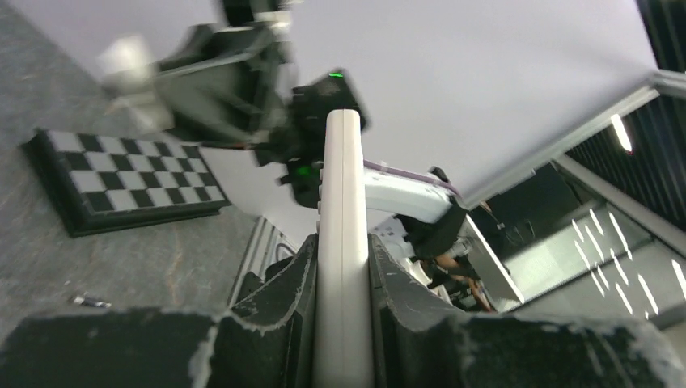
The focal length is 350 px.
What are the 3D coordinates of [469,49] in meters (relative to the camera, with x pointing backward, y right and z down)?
(-0.726, 0.253, -0.304)

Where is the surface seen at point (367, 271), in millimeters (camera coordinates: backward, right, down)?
(-111, 6, 24)

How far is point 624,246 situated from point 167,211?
499.9cm

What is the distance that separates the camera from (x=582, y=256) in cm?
425.3

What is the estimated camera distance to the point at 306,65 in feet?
2.394

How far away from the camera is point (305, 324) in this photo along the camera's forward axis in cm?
8.5

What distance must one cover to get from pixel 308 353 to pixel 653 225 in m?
5.122

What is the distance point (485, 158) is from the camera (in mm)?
848

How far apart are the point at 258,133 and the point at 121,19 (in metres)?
0.618

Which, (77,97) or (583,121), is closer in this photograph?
(77,97)

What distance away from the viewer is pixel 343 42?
2.334 feet

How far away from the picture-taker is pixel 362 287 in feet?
0.342

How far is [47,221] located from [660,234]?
16.717 feet

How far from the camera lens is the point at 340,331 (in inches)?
3.68

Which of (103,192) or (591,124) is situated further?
(591,124)

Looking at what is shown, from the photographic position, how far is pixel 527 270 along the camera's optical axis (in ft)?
14.693

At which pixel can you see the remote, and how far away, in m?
(343, 202), 0.127 m

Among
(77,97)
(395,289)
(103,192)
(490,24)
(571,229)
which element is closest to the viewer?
(395,289)
